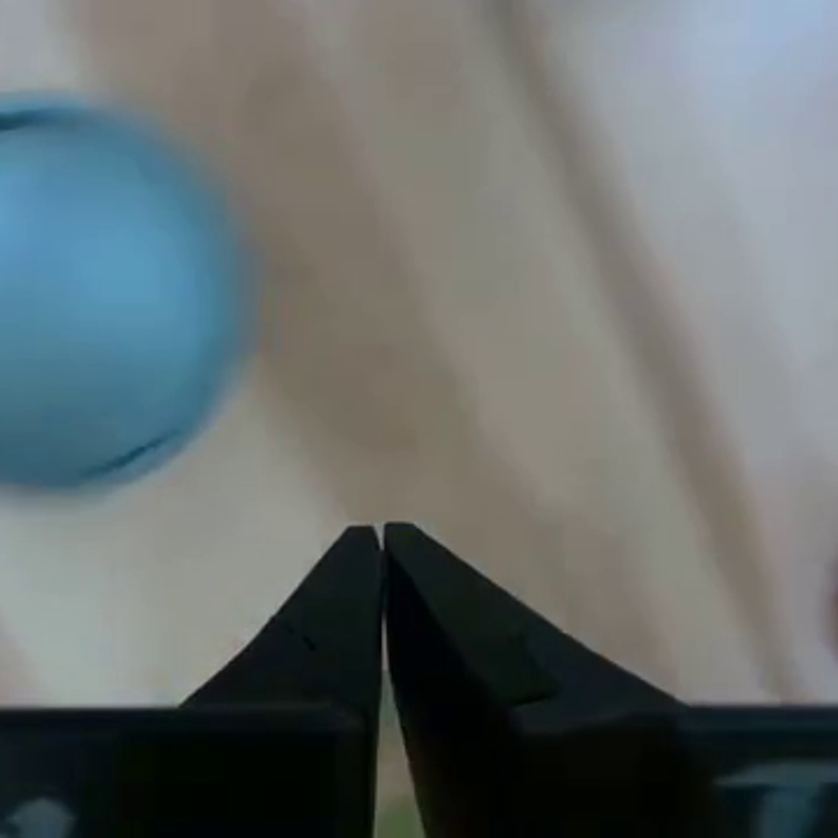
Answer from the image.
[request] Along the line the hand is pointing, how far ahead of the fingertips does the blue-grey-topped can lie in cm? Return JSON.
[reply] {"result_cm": 7.6}
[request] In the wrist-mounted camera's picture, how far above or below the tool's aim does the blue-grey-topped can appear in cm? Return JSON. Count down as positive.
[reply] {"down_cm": -2.4}
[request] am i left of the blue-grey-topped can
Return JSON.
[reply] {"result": false}
